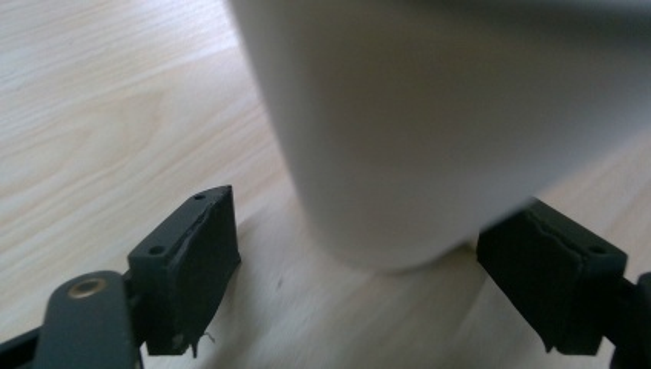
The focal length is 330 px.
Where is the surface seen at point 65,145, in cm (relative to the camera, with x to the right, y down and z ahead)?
(-10.4, -1.6, 13.2)

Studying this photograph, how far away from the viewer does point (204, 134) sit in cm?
13.4

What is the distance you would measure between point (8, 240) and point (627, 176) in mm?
224

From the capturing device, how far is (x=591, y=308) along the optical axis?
0.06 metres

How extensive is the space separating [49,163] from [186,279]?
10.3 cm

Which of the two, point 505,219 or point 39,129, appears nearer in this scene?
point 505,219

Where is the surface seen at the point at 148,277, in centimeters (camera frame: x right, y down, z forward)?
(-3.3, 1.7, 6.1)

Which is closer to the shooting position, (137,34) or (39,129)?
(39,129)

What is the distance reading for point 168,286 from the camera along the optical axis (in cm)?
6.2

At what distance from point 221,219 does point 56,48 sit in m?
0.15

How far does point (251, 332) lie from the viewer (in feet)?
0.33

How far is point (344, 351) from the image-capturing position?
9.6cm

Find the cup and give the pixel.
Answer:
[430,129]

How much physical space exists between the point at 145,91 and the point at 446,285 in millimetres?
143

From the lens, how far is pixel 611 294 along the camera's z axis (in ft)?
0.21

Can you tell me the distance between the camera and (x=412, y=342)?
0.10 meters

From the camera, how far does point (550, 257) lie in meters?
0.07

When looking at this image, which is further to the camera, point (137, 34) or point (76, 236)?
point (137, 34)
